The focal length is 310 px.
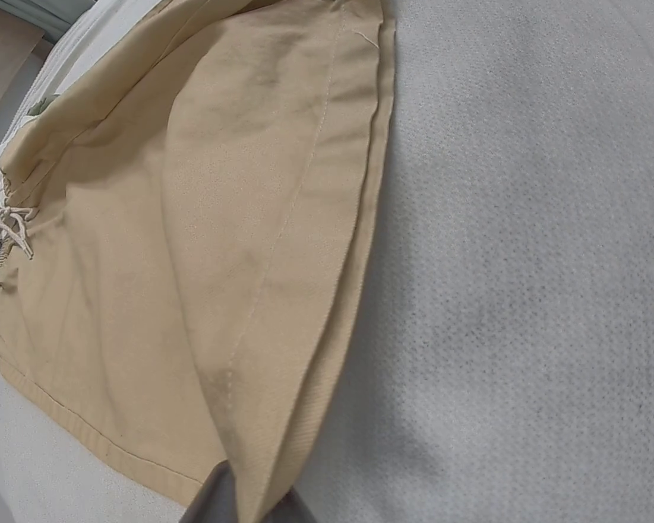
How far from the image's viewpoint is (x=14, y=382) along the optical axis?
164mm

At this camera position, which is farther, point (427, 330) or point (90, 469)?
point (90, 469)

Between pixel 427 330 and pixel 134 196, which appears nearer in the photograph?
pixel 427 330

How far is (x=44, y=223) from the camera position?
8.53 inches

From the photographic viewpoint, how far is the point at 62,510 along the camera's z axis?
0.361 feet

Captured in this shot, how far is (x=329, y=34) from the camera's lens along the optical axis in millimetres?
128

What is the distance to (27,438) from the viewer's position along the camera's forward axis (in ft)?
0.474

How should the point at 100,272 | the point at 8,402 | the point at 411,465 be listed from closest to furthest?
the point at 411,465, the point at 100,272, the point at 8,402

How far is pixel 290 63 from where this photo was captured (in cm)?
12.8

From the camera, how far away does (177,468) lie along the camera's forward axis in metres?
0.094

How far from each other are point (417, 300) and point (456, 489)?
0.174 ft

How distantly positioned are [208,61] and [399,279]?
140 millimetres

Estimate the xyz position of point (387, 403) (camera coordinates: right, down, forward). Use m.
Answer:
(0.018, 0.039, 0.083)

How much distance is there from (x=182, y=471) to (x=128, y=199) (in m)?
0.153

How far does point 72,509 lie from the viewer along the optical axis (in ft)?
0.353

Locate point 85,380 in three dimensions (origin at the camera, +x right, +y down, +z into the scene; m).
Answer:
(-0.137, 0.067, 0.133)

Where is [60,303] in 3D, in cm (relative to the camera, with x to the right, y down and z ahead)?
(-18.8, 2.5, 16.6)

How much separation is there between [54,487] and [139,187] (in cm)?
21.3

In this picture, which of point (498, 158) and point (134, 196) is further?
point (134, 196)

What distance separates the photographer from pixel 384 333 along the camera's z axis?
3.54 inches

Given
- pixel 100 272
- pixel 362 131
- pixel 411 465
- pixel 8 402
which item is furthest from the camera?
pixel 8 402

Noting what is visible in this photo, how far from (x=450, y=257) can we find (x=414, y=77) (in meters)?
0.073

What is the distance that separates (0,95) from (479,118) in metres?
1.442
